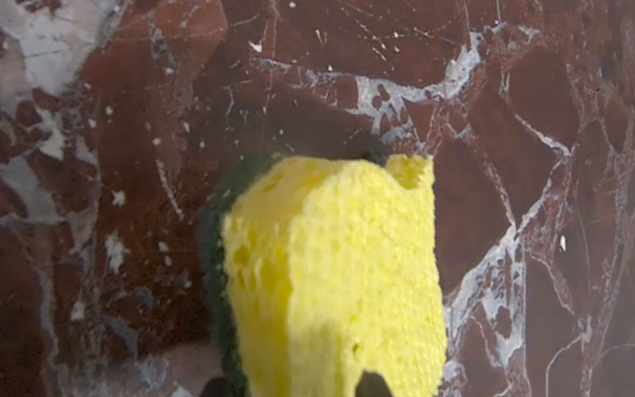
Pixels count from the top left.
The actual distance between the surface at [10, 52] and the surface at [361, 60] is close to 11.6 cm.
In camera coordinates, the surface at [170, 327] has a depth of 14.0 cm.
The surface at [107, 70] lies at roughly 12.6 cm from the camera.
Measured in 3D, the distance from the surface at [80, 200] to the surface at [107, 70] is 3.1 cm.
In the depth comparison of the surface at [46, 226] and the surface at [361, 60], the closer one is the surface at [46, 226].
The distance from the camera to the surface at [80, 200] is 12.4 cm.
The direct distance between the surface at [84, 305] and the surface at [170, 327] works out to 2.4 cm.
